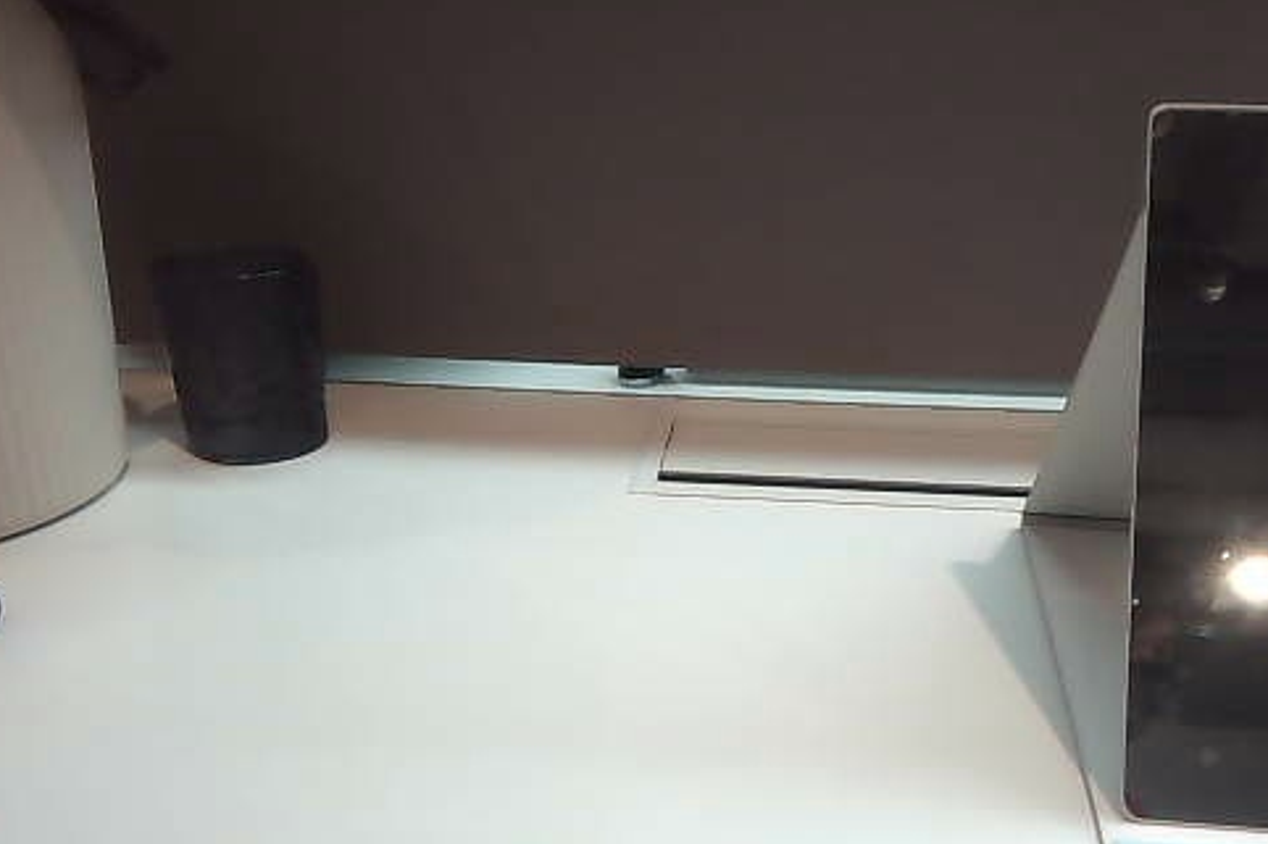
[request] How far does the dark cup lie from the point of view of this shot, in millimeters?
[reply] 615 millimetres.
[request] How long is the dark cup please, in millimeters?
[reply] 111 millimetres.
